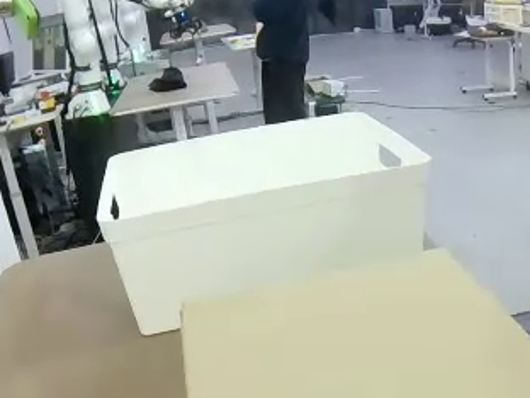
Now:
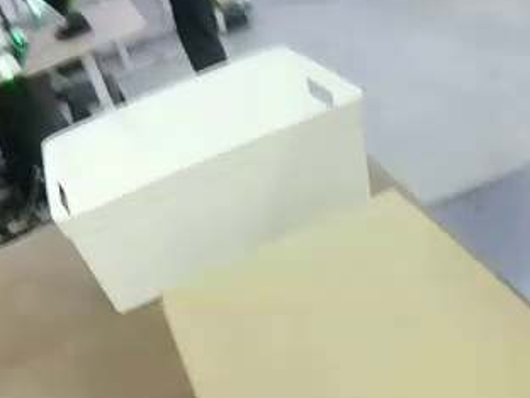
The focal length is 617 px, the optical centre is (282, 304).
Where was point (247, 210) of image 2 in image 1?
[294, 255]
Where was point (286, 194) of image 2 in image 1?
[336, 248]
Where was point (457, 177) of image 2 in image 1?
[514, 299]
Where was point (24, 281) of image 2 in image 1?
[58, 287]
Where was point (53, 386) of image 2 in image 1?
[57, 388]
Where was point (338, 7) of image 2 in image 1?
[427, 116]
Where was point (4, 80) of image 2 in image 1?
[91, 115]
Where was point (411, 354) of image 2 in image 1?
out of view
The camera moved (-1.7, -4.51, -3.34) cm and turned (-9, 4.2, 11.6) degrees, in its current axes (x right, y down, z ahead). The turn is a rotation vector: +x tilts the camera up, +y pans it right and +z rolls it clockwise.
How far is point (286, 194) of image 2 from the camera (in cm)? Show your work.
Match in image 1: (336, 248)
Lens distortion: small
Corrected for the turn = (336, 248) rotated by (9, -4.2, -11.6) degrees = (269, 144)
Parallax in y = 144 - 194 = -50 px
Pixels from centre = 144 - 304 = -160 px
Depth = (focal length * move down - pixels from centre * move ahead) / parallax = (617 * (-4.51) - (-160) * (-3.34)) / (-50) = (-2782.67 - 534.4) / (-50) = -3317.07 / (-50) = 66.3 cm
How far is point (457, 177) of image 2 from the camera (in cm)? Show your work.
Match in image 1: (514, 299)
Lens distortion: too large to triangulate
Depth ≈ 246.1 cm
